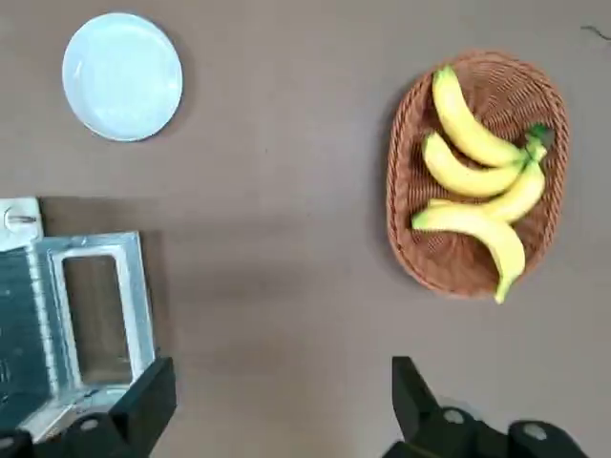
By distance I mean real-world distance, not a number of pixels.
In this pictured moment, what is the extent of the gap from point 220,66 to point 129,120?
0.544 ft

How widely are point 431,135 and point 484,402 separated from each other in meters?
0.47

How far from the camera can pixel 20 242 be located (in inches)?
21.54

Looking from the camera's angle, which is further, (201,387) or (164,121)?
(201,387)

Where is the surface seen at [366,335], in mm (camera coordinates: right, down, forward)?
(100, 176, 621)

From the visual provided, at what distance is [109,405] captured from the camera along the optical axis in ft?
2.04

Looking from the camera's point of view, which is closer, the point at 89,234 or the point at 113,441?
the point at 113,441

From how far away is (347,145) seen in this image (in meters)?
0.58

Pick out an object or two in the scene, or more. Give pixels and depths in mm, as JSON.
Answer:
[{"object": "banana basket", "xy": [477, 182], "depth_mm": 536}, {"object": "flat door", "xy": [91, 305], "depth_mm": 624}]

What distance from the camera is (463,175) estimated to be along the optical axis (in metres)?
0.53

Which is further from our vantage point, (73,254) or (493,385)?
(493,385)

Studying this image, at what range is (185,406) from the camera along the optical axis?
2.126 feet

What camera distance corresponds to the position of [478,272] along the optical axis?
0.57 meters

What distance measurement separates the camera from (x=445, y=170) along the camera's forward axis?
0.52 m

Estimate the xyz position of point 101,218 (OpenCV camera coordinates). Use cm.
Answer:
(-33.8, -1.9, 60.6)

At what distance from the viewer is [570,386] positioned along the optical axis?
24.54 inches

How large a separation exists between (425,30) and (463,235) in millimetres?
319

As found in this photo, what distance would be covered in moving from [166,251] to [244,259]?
0.13m
